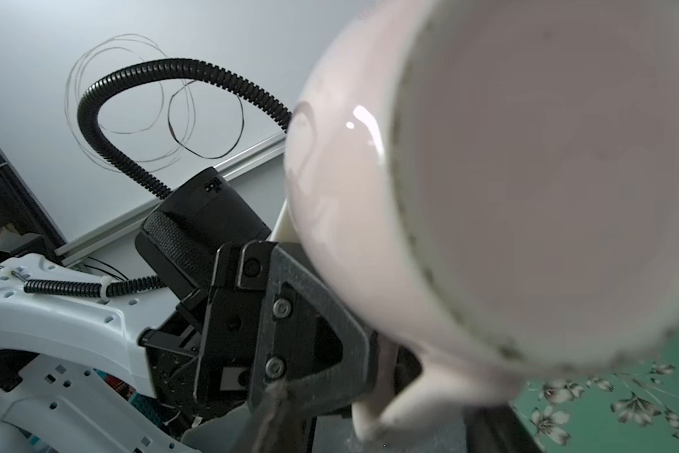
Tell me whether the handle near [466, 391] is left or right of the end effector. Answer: right
